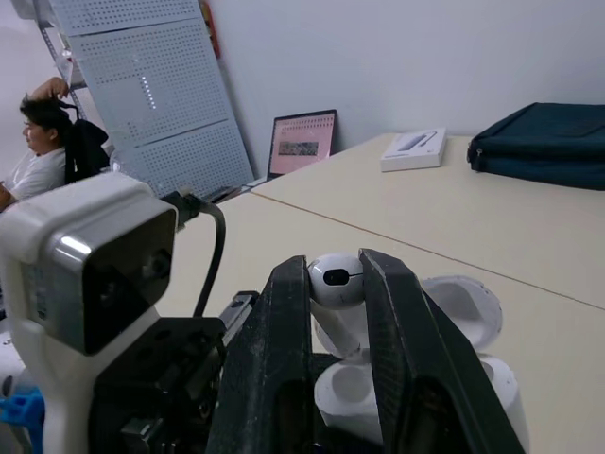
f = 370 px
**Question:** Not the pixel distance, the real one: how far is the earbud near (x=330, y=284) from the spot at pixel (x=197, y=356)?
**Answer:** About 6.4 cm.

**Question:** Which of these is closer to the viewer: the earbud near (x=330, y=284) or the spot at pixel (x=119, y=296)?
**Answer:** The earbud near (x=330, y=284).

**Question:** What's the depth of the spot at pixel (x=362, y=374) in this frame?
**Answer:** About 10.6 cm.

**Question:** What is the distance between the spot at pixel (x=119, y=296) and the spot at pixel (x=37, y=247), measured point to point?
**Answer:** About 2.8 cm.

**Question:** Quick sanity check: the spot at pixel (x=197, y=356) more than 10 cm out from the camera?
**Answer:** Yes.

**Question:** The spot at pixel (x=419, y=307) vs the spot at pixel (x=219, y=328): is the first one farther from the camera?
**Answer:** No.

